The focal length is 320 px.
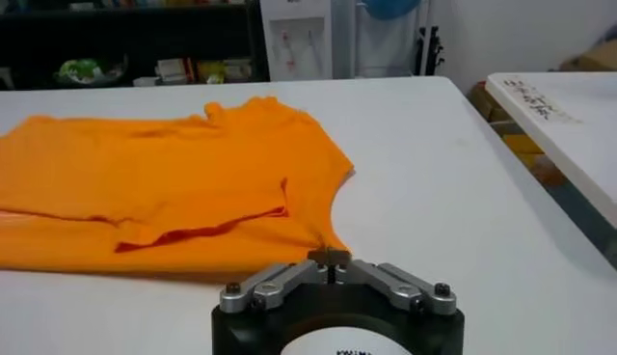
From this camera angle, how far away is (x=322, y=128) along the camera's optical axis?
0.46 m

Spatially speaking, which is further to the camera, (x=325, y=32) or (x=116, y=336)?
(x=325, y=32)

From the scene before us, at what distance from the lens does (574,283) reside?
0.23 metres

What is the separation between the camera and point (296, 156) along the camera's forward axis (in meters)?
0.40

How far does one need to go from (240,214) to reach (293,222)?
0.178 feet

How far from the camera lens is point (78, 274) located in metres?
0.27

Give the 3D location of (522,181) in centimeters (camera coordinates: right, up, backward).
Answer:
(22.4, -0.3, -33.4)

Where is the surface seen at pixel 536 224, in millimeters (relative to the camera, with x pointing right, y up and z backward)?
(203, -41, -284)

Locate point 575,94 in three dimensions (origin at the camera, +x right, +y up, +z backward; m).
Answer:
(0.346, 0.111, -0.412)

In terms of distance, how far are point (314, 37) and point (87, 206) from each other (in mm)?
1282

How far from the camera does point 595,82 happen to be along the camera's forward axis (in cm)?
44.0

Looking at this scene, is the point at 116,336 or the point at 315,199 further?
the point at 315,199

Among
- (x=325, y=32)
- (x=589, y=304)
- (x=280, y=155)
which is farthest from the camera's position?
(x=325, y=32)

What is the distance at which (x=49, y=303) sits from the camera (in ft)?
0.81

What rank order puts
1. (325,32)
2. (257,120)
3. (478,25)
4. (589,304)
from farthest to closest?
(478,25)
(325,32)
(257,120)
(589,304)

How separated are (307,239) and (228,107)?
355mm

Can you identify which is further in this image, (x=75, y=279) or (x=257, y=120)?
(x=257, y=120)

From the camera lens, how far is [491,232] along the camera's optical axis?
11.01 inches

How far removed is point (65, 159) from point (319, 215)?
0.38 meters

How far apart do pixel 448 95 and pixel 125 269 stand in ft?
1.71

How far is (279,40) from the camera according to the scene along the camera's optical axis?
4.635ft

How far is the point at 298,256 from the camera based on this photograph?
0.889 feet

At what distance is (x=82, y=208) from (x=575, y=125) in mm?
543
